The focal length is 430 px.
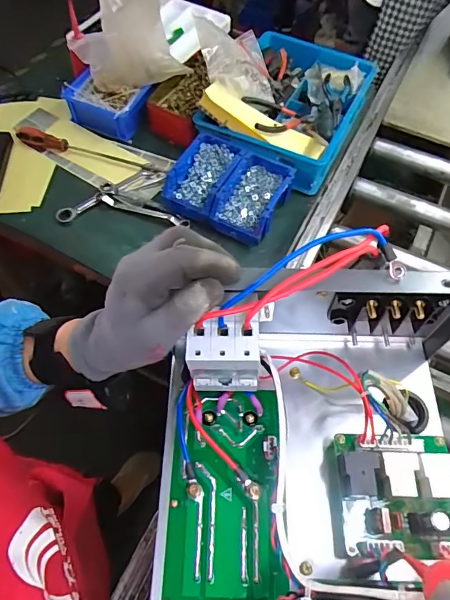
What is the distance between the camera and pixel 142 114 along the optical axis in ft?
2.97

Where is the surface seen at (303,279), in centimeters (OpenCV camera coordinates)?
(5.6, -1.5, 30.8)

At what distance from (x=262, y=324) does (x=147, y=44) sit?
780 mm

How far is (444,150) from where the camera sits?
1.03m

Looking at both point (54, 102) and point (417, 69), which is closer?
point (54, 102)

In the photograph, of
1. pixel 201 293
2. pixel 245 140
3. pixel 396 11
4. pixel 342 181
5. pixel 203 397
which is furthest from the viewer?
pixel 396 11

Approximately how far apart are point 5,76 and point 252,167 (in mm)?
2030

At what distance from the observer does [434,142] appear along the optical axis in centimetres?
103.1

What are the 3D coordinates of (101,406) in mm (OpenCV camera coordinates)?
(-116, 100, 401)

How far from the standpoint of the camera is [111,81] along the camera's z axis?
89.9cm

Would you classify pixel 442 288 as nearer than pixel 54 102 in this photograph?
Yes

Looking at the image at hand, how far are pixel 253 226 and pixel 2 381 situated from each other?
53.6 cm

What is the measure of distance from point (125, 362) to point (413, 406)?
271 millimetres

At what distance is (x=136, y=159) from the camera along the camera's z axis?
0.89m

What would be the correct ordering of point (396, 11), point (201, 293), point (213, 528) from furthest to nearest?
point (396, 11) > point (213, 528) > point (201, 293)

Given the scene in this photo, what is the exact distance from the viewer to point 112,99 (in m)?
0.90

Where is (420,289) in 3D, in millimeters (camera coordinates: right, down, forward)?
(144, -8, 317)

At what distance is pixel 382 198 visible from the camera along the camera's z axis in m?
0.92

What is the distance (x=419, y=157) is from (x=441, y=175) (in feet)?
0.22

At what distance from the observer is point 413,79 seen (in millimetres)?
1092

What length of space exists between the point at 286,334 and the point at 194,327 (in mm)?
141

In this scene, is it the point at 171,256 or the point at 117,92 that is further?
the point at 117,92

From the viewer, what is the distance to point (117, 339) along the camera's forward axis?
0.32 meters
